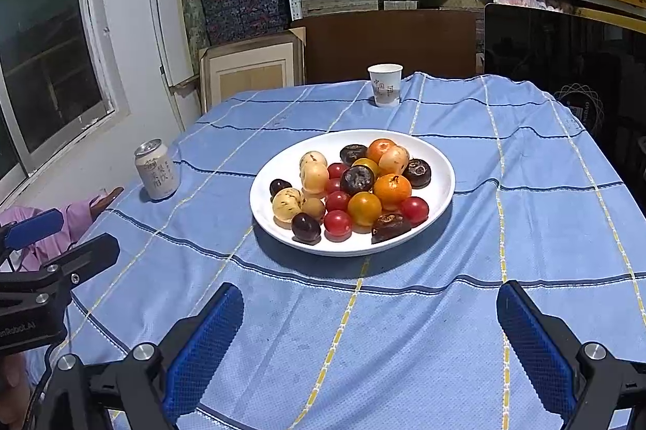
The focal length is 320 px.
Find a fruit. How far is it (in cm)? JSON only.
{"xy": [364, 205], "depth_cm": 34.9}
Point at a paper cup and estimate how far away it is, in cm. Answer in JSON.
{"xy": [385, 75], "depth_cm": 62.9}
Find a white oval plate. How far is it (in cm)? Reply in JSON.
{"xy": [284, 166], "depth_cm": 45.5}
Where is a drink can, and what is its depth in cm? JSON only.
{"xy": [158, 171], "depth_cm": 43.3}
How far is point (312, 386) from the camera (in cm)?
22.1
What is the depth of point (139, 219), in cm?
41.6
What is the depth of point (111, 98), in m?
1.110
